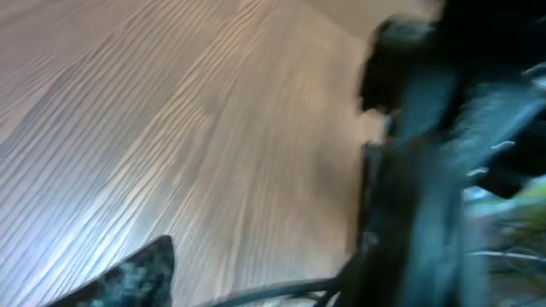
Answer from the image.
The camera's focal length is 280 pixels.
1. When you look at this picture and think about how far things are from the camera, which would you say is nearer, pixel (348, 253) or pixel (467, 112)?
pixel (467, 112)
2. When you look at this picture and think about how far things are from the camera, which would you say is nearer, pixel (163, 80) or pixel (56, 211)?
pixel (56, 211)
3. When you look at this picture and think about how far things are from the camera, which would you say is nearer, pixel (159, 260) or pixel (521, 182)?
pixel (159, 260)
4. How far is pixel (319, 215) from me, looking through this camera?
around 445mm
